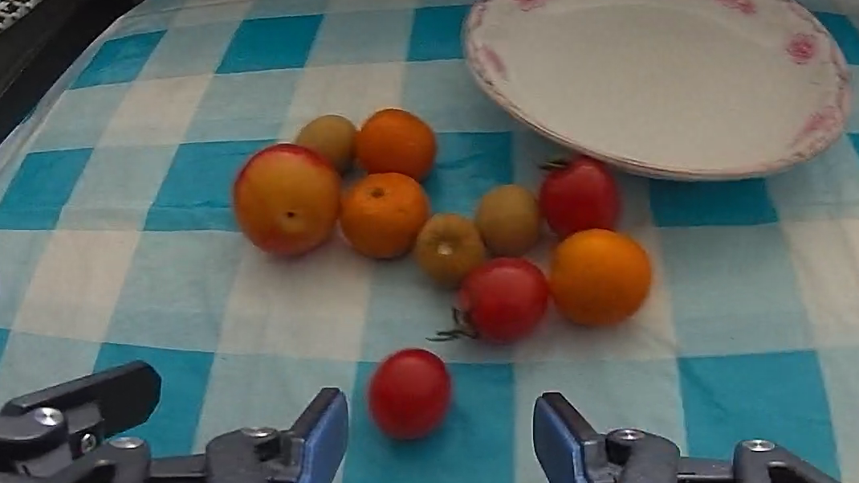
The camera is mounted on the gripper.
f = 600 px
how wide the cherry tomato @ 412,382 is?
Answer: 2.6 centimeters.
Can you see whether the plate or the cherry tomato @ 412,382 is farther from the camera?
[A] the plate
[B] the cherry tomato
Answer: A
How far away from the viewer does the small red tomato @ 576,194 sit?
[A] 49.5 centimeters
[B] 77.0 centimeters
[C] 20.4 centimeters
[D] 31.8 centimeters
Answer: C
